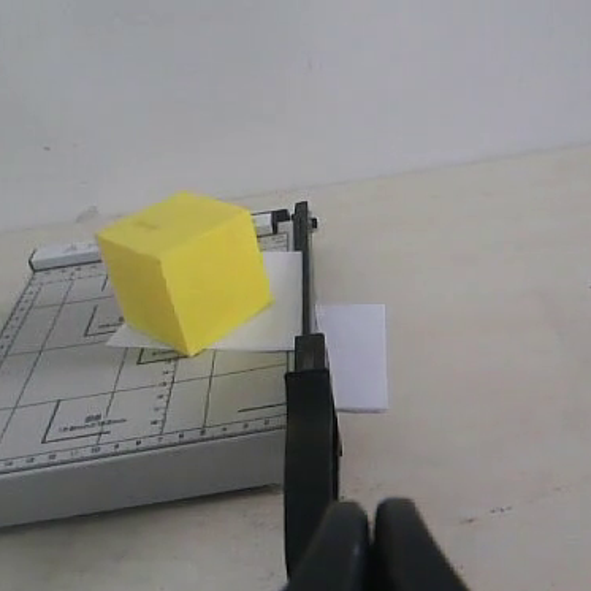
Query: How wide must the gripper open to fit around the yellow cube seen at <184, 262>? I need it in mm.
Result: 82 mm
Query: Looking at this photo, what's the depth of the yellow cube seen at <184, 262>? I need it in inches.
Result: 15.4 in
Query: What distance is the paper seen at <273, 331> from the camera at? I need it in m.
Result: 0.422 m
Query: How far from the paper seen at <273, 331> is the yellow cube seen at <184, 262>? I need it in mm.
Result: 61 mm
